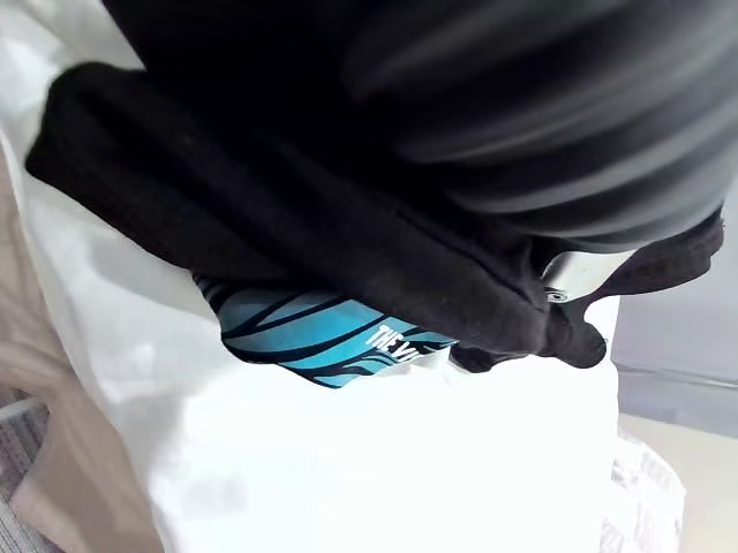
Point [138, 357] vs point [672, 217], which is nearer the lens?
point [672, 217]
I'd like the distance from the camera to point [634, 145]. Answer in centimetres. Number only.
5.3
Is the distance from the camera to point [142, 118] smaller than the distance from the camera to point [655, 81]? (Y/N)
N.
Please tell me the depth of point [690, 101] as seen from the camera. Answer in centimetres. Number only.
5.0
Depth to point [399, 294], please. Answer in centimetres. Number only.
6.9
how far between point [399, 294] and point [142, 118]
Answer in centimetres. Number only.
6.3
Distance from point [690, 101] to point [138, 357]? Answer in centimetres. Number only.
15.0
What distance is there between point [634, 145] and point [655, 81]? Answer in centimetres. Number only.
0.9
